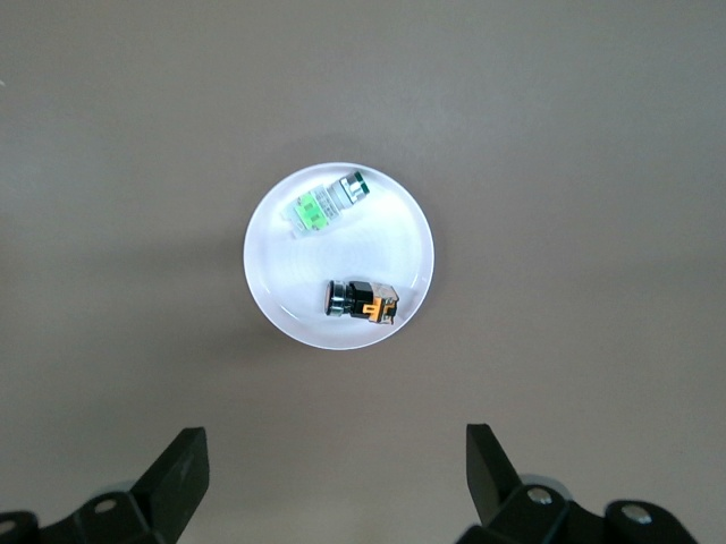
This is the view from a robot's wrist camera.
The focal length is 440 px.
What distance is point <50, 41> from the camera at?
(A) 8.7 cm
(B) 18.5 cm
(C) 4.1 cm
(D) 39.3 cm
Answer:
(D)
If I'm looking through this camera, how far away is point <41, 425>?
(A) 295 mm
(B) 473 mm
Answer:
(B)
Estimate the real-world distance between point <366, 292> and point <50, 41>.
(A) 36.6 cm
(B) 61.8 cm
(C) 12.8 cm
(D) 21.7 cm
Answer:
(A)
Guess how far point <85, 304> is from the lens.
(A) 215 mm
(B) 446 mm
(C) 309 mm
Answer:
(B)
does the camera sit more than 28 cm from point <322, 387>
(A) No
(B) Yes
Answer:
(B)
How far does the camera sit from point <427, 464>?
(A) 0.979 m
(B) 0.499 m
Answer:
(B)
